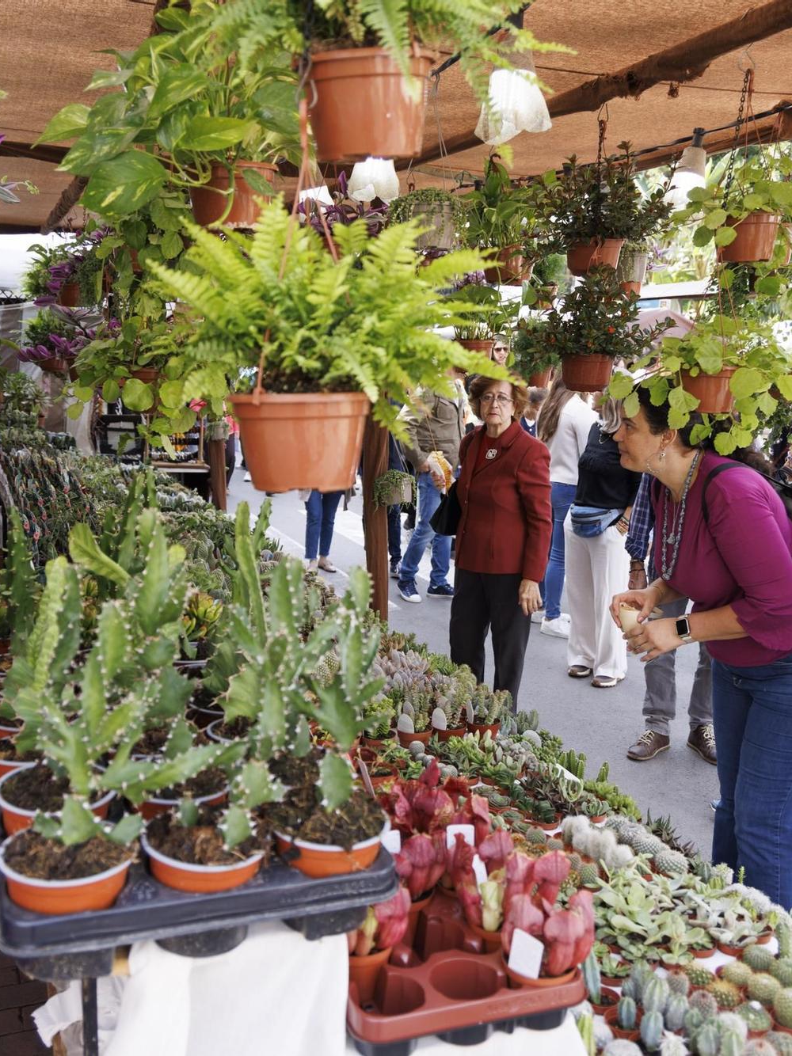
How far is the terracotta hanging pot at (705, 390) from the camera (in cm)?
299.8
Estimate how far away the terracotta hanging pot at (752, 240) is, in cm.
326.8
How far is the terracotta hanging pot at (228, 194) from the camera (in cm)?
195.4
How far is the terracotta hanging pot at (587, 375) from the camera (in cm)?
362.1
